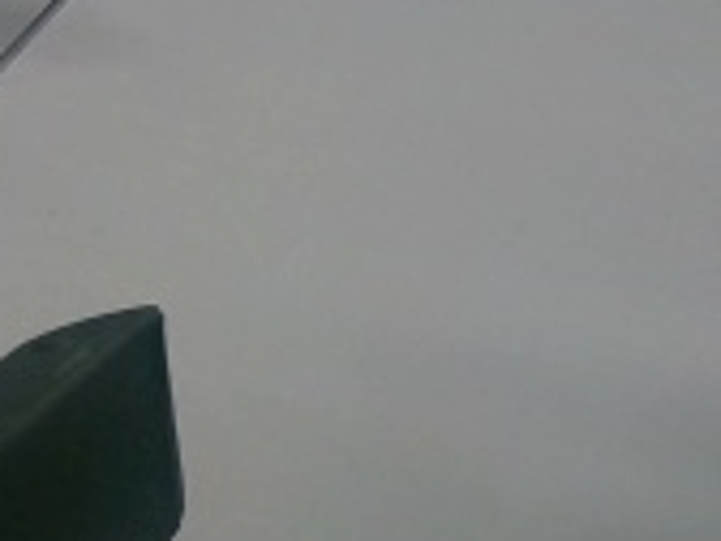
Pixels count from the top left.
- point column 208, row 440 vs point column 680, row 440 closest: Point column 680, row 440.
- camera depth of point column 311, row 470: 19.8cm.
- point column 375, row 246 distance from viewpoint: 23.1cm.
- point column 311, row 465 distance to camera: 19.9cm.
